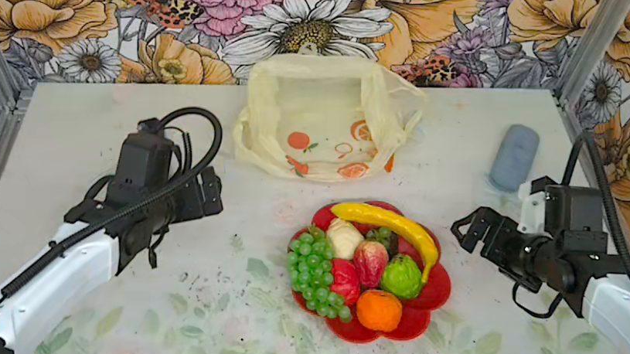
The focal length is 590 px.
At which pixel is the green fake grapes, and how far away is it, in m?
(311, 254), 0.888 m
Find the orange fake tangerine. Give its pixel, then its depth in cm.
(377, 308), 87.5 cm
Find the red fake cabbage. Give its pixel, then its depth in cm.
(345, 281), 89.4 cm
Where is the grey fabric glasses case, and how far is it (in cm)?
(516, 148), 111.1 cm
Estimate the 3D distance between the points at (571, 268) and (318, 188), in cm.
50.3
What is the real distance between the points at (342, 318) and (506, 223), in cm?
27.3
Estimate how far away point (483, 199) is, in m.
1.07
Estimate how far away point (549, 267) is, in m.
0.67
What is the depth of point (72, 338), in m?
0.91
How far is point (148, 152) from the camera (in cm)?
67.3
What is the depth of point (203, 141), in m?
1.16
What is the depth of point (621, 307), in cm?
56.9
